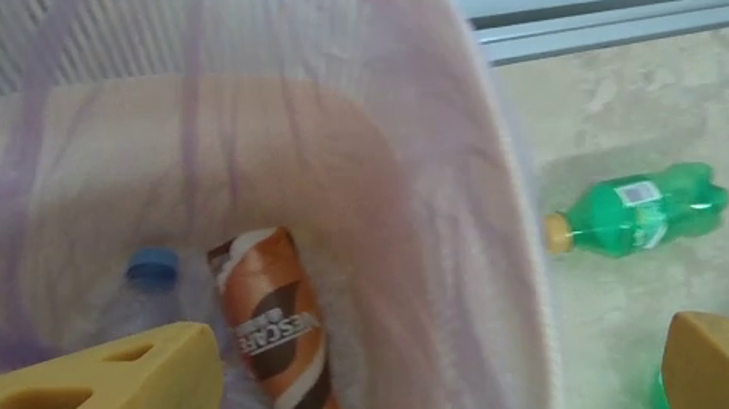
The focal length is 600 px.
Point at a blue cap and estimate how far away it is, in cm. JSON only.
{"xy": [152, 266], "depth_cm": 41.3}
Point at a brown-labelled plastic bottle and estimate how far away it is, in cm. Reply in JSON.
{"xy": [277, 351], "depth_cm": 36.9}
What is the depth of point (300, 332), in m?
0.377
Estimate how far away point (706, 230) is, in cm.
49.9
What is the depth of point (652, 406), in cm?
44.4
